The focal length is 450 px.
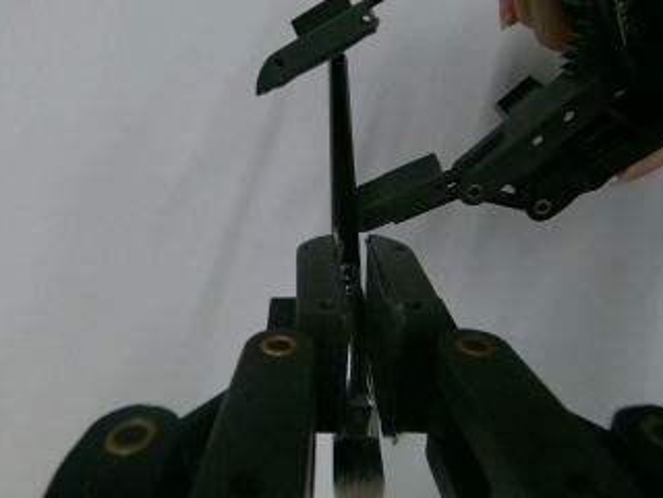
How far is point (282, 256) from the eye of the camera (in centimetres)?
21.5

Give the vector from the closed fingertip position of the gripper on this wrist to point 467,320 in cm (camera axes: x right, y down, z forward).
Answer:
(5.6, 2.5, 8.9)

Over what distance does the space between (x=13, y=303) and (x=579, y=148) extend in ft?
0.842

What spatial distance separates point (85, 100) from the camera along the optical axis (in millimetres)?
246

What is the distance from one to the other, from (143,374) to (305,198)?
0.113 m

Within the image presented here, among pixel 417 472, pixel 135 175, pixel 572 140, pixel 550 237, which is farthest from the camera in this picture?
pixel 135 175

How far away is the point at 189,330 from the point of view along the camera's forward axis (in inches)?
8.18

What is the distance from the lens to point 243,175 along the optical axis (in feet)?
0.745

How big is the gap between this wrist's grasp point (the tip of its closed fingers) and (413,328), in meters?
0.039

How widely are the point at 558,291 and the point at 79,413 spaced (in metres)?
0.224

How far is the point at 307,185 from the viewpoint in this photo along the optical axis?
0.223m

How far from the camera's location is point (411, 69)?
0.775ft

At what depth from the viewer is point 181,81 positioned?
0.803 feet

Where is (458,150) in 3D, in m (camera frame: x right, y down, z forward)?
(0.061, -0.048, 0.222)

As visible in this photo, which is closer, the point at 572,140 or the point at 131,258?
the point at 572,140

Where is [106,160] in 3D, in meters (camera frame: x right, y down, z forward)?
(-0.122, -0.048, 0.235)

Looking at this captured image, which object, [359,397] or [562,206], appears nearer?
[359,397]

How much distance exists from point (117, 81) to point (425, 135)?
175 mm

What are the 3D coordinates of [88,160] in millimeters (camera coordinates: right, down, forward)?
(-133, -48, 236)

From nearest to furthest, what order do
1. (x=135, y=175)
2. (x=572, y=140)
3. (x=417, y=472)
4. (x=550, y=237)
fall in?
(x=572, y=140), (x=417, y=472), (x=550, y=237), (x=135, y=175)

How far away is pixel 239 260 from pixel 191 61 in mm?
121

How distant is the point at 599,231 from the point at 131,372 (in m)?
0.224

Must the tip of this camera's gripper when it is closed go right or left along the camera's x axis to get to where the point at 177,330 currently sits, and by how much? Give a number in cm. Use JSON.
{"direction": "left", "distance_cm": 7.7}

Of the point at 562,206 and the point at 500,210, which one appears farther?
the point at 500,210

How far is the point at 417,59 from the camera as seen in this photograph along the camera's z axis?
23.7 centimetres

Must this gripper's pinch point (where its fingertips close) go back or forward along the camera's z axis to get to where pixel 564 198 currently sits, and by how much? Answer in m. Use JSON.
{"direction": "forward", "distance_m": 0.039}

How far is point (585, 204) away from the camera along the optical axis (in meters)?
0.211
